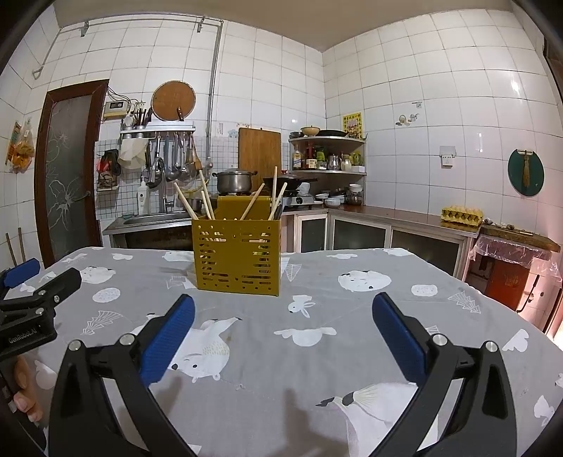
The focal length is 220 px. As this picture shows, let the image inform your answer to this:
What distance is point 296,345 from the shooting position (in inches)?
9.35

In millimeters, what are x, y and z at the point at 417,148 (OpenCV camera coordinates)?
(1147, -697, 1481)

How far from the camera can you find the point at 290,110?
200.7 centimetres

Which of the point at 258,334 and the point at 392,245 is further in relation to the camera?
the point at 392,245

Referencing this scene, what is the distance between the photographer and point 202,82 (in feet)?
4.77

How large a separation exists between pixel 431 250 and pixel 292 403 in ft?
4.14

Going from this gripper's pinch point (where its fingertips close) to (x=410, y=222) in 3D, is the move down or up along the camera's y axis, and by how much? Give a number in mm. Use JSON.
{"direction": "up", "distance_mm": 84}

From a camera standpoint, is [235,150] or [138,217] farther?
[235,150]

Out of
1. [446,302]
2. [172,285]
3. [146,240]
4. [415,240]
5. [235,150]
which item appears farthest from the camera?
[235,150]

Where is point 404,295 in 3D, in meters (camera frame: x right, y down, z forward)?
(0.221, 0.118, 0.337)

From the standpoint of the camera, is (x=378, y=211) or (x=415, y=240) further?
(x=378, y=211)

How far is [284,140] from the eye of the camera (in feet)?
6.64

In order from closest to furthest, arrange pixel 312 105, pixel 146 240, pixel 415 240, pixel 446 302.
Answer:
pixel 446 302 → pixel 146 240 → pixel 415 240 → pixel 312 105

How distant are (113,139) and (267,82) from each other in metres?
1.52

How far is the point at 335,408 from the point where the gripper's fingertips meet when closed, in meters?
0.13

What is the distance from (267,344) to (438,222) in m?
1.36

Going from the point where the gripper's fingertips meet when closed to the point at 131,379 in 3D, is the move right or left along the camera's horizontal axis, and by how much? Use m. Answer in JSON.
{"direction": "left", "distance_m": 0.047}

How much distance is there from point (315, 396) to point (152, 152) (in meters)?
1.72

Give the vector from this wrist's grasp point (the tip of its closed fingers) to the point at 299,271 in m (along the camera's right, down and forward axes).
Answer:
(0.035, 0.051, 0.326)

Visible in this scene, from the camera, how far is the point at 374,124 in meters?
1.78

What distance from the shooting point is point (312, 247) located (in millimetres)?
1664

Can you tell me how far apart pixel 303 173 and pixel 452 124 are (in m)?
1.50

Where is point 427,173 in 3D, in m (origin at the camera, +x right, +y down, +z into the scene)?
(1.201, -0.474, 1.455)

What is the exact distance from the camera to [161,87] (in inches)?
49.17

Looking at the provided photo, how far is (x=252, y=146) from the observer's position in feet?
5.98

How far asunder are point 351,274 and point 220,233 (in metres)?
0.28

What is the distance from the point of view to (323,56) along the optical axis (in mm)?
2071
